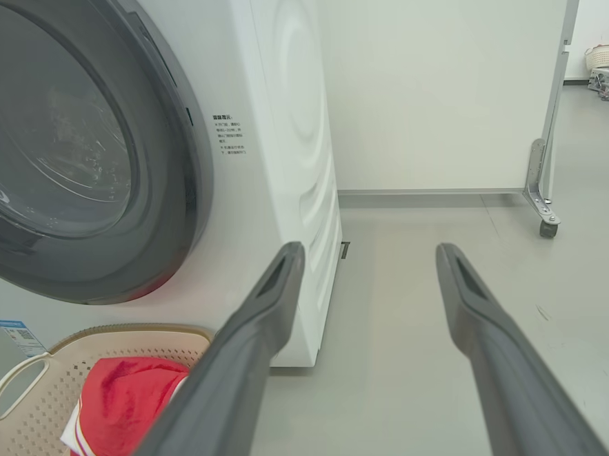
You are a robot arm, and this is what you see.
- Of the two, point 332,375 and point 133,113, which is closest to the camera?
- point 133,113
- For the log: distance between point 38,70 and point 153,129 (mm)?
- 199 mm
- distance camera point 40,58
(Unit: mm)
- 447 mm
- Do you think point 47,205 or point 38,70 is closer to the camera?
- point 38,70
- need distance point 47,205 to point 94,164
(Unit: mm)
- 106 mm
